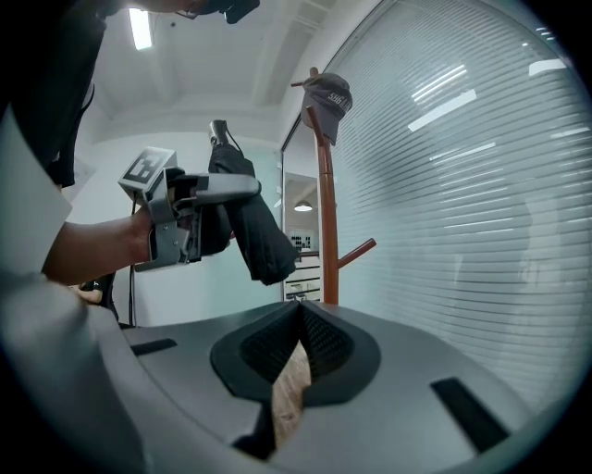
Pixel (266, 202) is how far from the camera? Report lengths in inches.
Around 60.4 inches
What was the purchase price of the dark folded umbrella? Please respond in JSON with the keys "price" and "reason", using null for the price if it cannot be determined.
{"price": null, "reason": "The purchase price cannot be determined from the photo."}
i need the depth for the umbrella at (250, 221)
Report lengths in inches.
Around 6.6 inches
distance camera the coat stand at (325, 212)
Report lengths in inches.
Around 11.5 inches
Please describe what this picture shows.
A wide-angle view over a grey and black gripper shows a person's arm with a second gripper device holding a dark folded umbrella, near a brown coat stand with a cap on it and a glass wall with horizontal stripes.
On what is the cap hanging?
On the brown coat stand.
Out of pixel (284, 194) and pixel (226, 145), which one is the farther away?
Pixel (284, 194)
